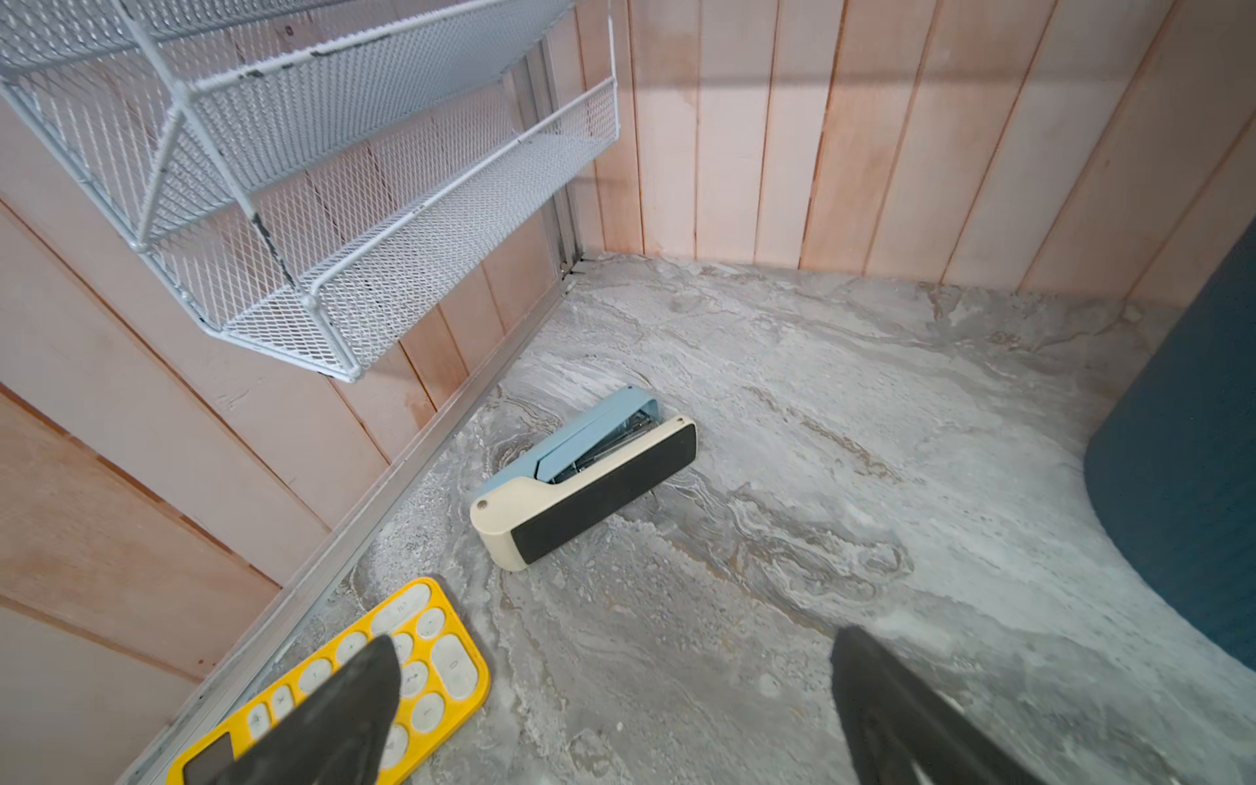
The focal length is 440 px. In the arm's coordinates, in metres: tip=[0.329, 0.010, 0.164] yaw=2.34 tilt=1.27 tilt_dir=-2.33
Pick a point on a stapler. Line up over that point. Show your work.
Stapler: at (585, 475)
Where the gripper would land: below the image
Error right in the image ≈ -0.029 m
Error up in the image ≈ 0.135 m
Image right, in the arm's axes = (cos(yaw), sin(yaw)) = (cos(2.34), sin(2.34)) = (-0.696, 0.718)
Image up, in the arm's axes = (-sin(yaw), cos(yaw)) = (-0.718, -0.696)
Move = error right × image right + error up × image up = -0.029 × (-0.696, 0.718) + 0.135 × (-0.718, -0.696) = (-0.077, -0.115) m
Goal = tip + move = (0.329, 0.010) + (-0.077, -0.115) = (0.252, -0.105) m
Distance to move = √((-0.077)² + (-0.115)²) = 0.138 m
Already lined up (within 0.02 m)? 0.138 ≥ 0.02, so no
